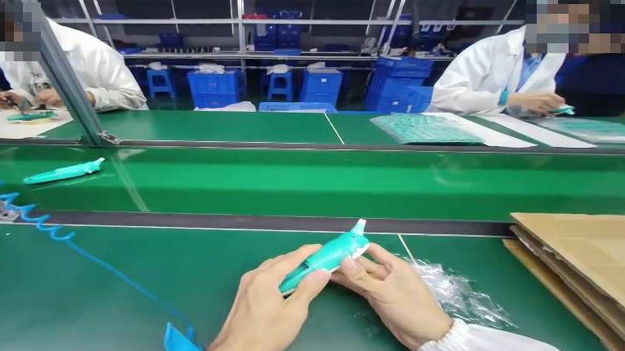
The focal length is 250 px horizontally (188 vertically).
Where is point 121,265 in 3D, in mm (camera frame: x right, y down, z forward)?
(-286, 180, 333)

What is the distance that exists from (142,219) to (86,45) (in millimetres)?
876

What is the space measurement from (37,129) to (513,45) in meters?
1.668

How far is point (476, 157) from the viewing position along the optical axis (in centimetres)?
141.8

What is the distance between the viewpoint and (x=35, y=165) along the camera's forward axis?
2.566ft

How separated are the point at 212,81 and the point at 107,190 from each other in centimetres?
244.5

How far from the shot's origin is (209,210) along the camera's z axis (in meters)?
1.527

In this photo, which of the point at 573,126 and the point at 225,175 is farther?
the point at 225,175

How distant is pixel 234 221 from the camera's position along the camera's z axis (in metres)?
0.382

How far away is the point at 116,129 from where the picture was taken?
3.102 ft

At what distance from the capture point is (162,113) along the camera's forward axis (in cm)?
99.9

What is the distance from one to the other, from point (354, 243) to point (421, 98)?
6.630 feet

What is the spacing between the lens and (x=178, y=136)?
42.17 inches

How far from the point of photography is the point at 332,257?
286 millimetres

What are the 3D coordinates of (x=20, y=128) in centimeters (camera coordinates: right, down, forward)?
(-90.1, -19.2, 62.7)

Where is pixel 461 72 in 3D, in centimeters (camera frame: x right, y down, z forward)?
(54.4, -51.2, 107.6)

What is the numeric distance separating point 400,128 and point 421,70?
2387 mm

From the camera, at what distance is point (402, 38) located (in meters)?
3.884

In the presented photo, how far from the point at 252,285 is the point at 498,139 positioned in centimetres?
85.9
